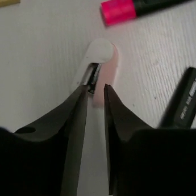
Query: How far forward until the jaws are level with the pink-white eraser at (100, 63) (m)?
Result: It's 0.060 metres.
